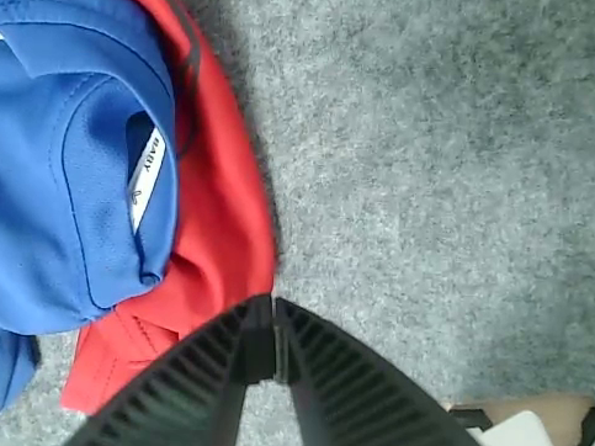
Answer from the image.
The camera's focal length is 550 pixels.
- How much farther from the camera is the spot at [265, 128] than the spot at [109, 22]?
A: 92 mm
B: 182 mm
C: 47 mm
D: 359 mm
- C: 47 mm
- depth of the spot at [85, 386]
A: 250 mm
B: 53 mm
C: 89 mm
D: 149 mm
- A: 250 mm
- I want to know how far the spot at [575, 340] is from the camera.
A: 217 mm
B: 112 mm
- A: 217 mm
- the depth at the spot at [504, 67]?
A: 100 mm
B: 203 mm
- B: 203 mm
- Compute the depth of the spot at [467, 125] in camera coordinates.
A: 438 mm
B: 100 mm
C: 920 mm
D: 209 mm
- D: 209 mm
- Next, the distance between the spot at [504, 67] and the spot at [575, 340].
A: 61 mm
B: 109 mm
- B: 109 mm
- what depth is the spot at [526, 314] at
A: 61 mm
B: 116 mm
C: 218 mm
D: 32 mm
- C: 218 mm
